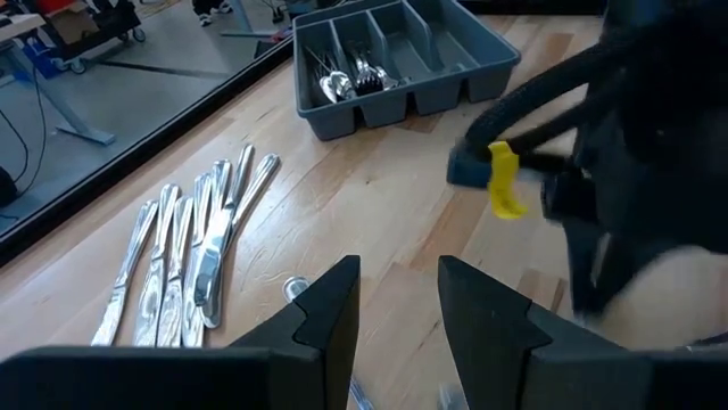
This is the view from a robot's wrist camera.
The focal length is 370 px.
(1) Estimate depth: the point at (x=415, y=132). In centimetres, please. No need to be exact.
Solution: I'd estimate 39 centimetres.
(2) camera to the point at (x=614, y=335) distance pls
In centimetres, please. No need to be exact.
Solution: It's about 21 centimetres away.
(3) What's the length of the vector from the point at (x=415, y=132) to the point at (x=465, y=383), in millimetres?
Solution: ~332 millimetres
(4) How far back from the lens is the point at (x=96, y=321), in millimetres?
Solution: 290 millimetres.
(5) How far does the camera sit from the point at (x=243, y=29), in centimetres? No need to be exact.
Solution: Around 349 centimetres.
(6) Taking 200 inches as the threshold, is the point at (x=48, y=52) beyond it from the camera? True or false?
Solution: False
